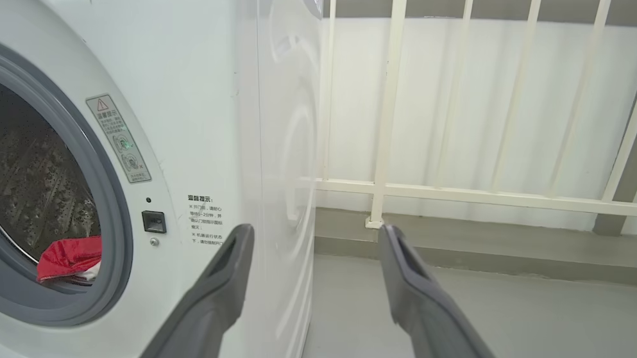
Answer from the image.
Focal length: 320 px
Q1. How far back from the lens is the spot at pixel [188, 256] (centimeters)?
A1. 27.2

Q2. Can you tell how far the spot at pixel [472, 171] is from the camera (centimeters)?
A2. 110.8

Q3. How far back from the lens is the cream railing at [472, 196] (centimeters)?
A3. 107.6

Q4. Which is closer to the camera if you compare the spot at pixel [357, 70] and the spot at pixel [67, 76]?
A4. spot at pixel [67, 76]

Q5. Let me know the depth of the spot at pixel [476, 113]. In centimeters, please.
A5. 104.3

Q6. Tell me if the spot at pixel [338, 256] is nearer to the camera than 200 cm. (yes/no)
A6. yes

